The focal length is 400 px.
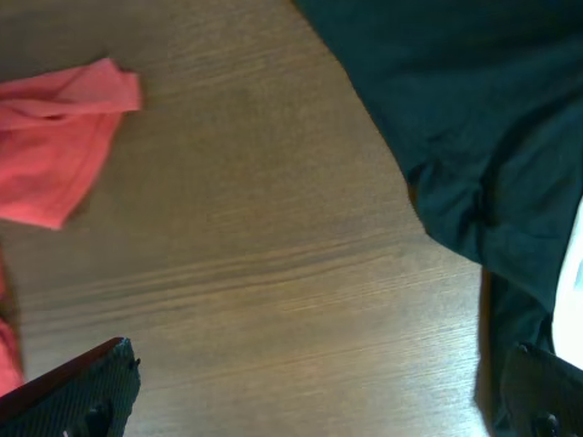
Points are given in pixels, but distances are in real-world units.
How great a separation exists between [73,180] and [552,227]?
1.308ft

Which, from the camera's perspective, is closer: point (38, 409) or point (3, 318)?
point (38, 409)

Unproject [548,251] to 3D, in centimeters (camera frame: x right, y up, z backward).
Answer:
(20.1, -2.6, -29.3)

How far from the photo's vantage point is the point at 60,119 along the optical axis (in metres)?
0.35

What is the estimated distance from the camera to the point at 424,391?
337 millimetres

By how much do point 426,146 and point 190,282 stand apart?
0.763 ft

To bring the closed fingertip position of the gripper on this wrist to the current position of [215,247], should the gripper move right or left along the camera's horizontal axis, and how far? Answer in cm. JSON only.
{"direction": "left", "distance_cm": 7.1}

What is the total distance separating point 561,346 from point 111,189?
39.7 centimetres

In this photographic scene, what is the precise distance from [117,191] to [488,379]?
0.36m

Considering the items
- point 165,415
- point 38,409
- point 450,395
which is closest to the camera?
point 38,409

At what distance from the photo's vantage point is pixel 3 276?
1.201 ft

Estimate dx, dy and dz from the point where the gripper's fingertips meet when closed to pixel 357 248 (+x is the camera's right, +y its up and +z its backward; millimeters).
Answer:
(50, 9, -240)

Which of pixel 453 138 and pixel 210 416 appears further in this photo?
pixel 210 416

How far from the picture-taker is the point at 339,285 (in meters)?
0.34

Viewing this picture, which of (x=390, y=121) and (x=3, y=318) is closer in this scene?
(x=390, y=121)

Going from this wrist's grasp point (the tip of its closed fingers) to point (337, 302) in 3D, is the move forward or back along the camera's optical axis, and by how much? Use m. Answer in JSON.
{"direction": "forward", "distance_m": 0.245}

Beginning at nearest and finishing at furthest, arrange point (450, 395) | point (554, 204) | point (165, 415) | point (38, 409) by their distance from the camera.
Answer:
1. point (38, 409)
2. point (554, 204)
3. point (450, 395)
4. point (165, 415)

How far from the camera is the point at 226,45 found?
0.34 meters

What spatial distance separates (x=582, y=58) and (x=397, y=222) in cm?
17.9

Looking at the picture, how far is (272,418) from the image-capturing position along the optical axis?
13.84 inches

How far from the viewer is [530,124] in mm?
292

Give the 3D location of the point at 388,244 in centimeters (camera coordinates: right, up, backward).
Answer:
(8.3, -2.2, -33.2)

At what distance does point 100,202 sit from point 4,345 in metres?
0.16

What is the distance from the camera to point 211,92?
0.34 metres

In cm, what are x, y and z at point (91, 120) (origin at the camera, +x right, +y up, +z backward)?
(-17.1, 8.4, -35.0)

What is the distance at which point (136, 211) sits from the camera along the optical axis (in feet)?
1.15

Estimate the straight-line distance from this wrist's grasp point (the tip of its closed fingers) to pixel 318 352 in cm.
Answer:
26.3
